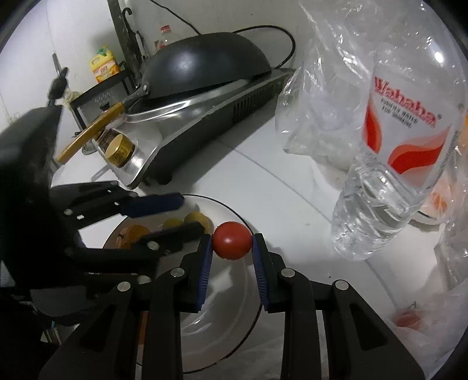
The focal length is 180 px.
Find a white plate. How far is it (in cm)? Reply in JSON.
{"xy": [213, 333], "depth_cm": 11.2}
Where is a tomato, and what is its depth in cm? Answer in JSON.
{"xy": [231, 236], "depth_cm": 11.2}
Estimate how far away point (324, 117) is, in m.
0.141
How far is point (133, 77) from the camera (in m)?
0.730
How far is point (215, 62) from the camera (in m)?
0.248
